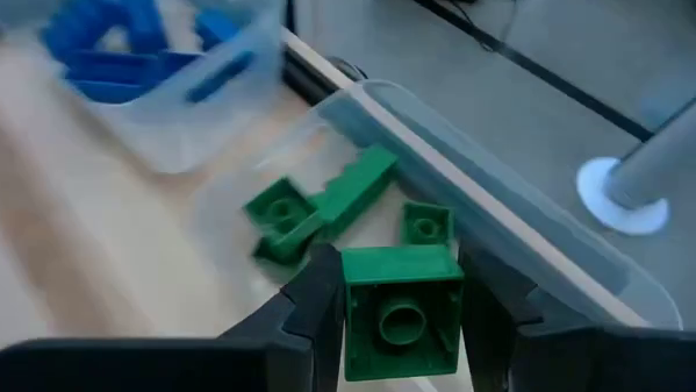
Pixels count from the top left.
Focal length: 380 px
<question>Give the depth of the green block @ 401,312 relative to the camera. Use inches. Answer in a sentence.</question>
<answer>The range from the camera to the green block @ 401,312 is 3.6in.</answer>
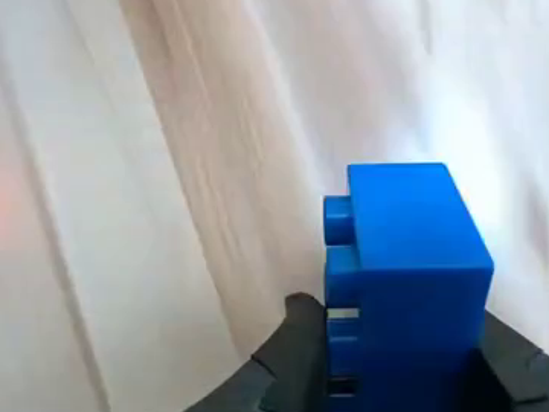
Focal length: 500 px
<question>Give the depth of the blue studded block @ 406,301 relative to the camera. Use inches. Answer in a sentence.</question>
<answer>The range from the camera to the blue studded block @ 406,301 is 2.9in.</answer>
